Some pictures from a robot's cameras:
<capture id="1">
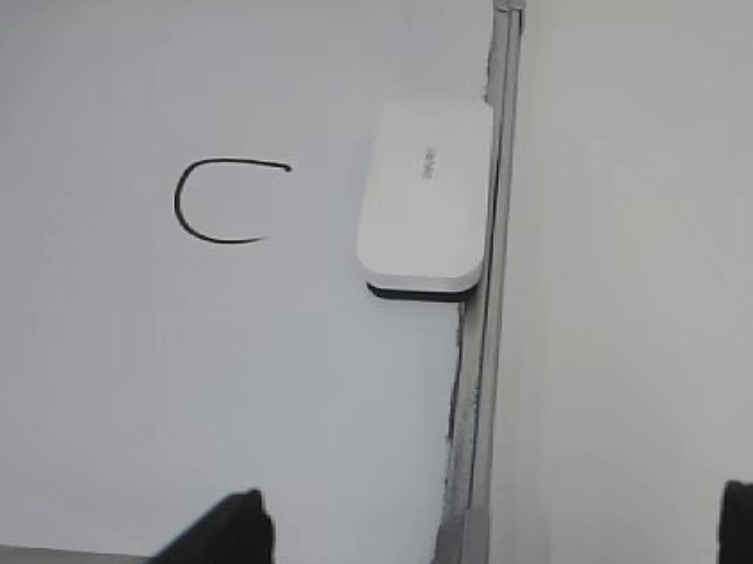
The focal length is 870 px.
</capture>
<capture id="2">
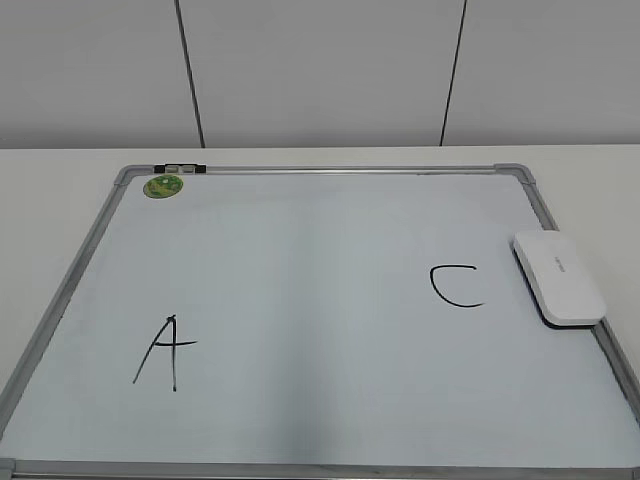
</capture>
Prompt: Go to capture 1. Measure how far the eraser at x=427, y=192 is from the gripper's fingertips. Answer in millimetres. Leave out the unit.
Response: 333

